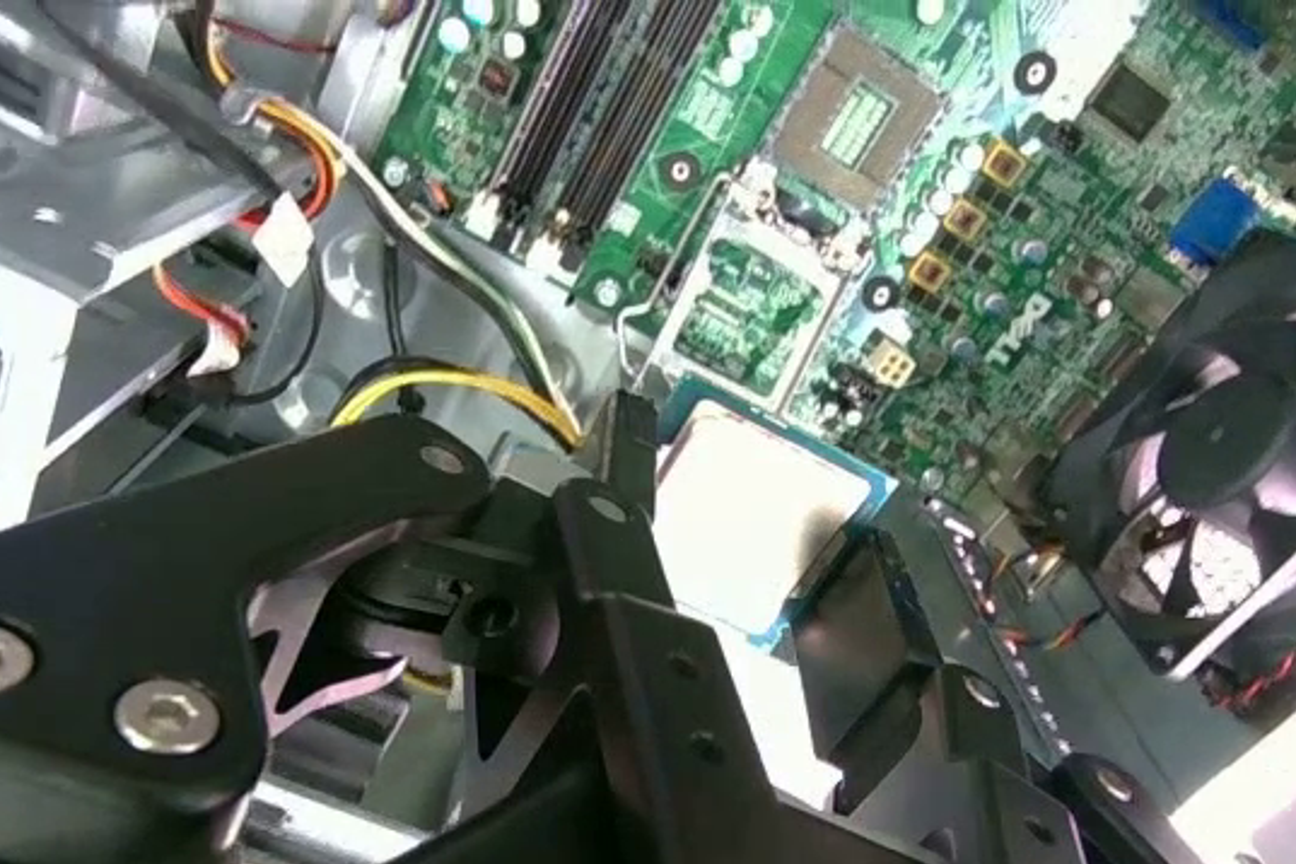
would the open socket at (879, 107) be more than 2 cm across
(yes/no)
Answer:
yes
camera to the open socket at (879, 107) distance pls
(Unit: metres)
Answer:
0.277 m
